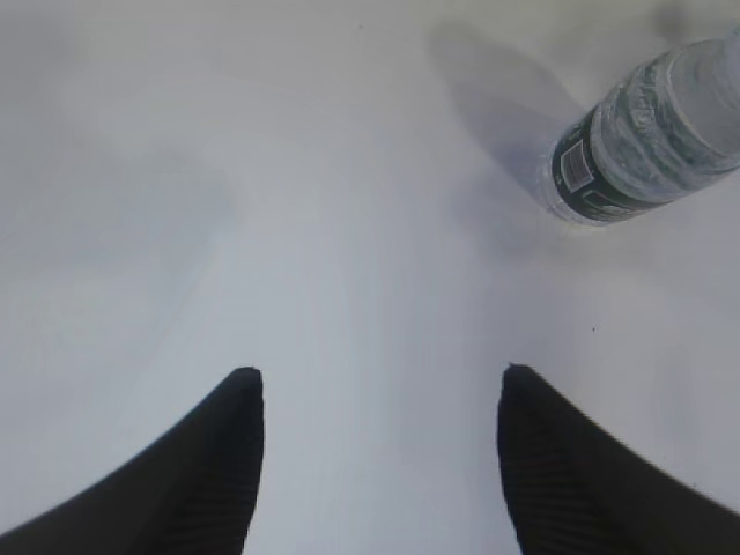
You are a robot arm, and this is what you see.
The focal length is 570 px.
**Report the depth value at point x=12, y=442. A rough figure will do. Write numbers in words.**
thirty-two centimetres

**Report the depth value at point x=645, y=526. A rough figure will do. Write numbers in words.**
seven centimetres

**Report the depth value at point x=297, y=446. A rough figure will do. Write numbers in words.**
thirty-two centimetres

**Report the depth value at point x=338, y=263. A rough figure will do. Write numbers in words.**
thirty-three centimetres

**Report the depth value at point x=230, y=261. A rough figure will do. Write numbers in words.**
thirty-three centimetres

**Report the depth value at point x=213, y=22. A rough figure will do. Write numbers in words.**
thirty-five centimetres

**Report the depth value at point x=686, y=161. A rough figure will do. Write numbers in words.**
twenty-three centimetres

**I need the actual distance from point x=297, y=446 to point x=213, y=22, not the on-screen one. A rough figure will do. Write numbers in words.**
twenty-six centimetres

